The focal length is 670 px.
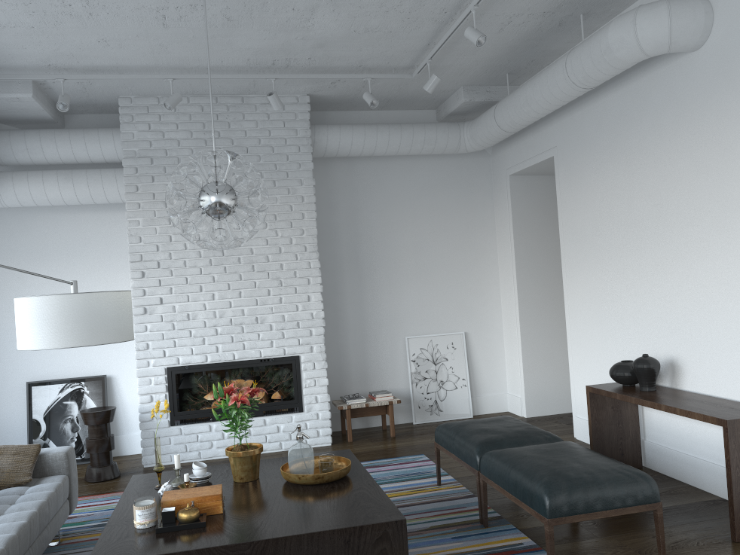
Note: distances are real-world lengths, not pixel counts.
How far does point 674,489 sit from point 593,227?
203cm

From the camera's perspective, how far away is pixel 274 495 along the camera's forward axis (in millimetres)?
3351

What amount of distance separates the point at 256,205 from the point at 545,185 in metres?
4.08

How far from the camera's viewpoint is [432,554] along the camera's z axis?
3.45m

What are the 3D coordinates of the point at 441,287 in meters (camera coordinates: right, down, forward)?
(0.75, 0.10, 6.97)

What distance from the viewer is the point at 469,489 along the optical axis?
14.8ft

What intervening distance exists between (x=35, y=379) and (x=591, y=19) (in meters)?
5.60

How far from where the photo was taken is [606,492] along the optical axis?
3.06 metres

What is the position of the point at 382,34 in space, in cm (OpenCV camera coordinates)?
(9, -175, 481)

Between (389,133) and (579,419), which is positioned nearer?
(579,419)

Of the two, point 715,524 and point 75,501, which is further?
point 75,501

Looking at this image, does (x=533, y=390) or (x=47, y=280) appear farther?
(x=533, y=390)

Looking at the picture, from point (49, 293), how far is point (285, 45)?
3.24m

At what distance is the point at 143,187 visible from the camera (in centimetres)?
581

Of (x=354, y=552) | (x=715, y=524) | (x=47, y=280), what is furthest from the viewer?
(x=47, y=280)

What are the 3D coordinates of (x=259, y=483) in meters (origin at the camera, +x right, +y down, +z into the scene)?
(-0.59, 1.11, 3.58)

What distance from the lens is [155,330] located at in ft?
19.0

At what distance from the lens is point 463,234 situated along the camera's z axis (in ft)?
23.1

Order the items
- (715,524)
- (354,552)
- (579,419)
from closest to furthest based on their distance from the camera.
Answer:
(354,552)
(715,524)
(579,419)

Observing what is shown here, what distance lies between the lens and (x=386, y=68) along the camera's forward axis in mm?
5564

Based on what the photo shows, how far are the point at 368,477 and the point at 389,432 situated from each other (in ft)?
9.67

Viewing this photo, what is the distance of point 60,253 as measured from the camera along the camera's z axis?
620cm

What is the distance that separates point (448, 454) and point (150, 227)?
10.7ft
